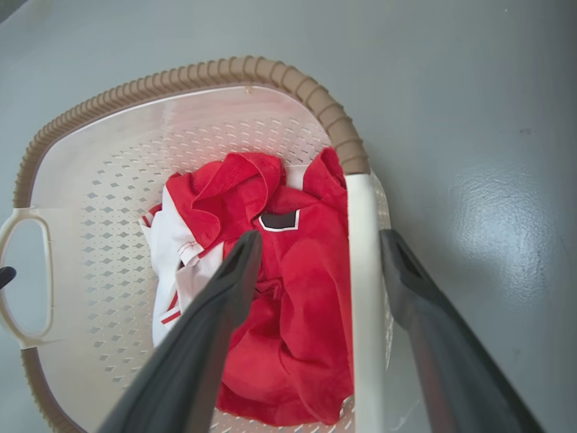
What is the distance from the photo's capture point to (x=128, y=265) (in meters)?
0.293

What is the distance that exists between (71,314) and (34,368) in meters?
0.045

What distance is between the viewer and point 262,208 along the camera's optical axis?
225 millimetres

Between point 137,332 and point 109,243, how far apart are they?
87 millimetres

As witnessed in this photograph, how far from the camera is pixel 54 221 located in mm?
247

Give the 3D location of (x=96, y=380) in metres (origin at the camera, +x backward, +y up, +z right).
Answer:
(-0.242, -0.132, -0.154)

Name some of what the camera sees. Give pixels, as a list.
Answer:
- basket [104, 180]

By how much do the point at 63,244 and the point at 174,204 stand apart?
0.317ft

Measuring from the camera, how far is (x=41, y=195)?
0.778ft

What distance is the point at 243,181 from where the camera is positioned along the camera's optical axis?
232mm

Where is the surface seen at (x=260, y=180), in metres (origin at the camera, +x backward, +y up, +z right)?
(-0.228, 0.027, -0.020)

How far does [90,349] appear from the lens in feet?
0.837

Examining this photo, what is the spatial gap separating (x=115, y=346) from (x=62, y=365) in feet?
0.132

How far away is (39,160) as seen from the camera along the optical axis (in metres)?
0.225

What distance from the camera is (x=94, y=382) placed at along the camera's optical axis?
0.787ft
